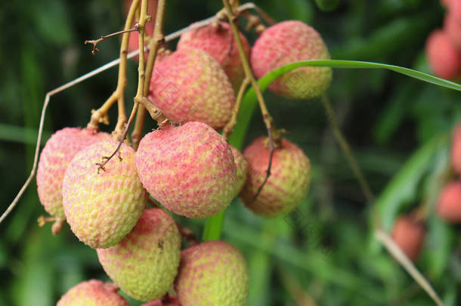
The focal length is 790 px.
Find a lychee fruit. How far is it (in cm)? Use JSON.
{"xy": [103, 195], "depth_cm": 24.0}
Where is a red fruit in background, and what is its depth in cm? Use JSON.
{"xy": [218, 48], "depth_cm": 29.6}
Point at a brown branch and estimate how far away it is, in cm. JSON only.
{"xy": [108, 36], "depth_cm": 25.5}
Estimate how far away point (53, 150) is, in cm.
26.6
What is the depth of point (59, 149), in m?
0.266
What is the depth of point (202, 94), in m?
0.267
